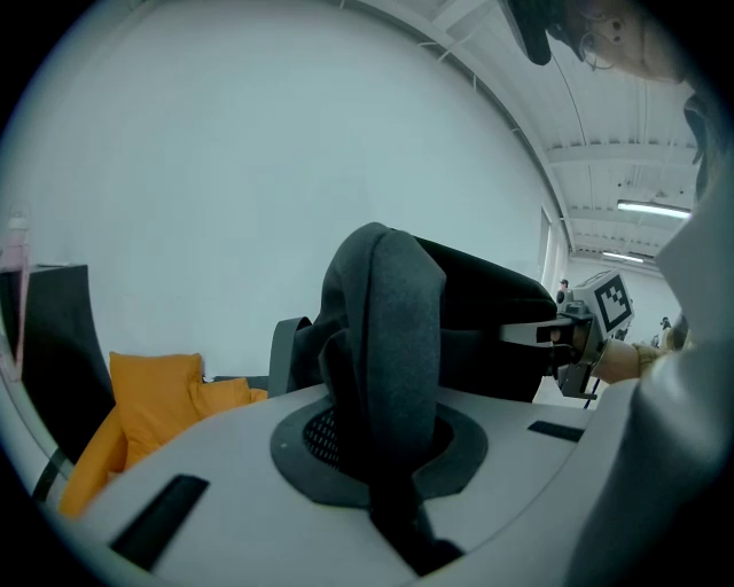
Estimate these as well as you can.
- pixel (497, 174) depth value: 93.5 cm
- pixel (359, 158) depth value: 53.9 cm
- pixel (244, 373) depth value: 50.8 cm
- pixel (514, 241) depth value: 118.2 cm
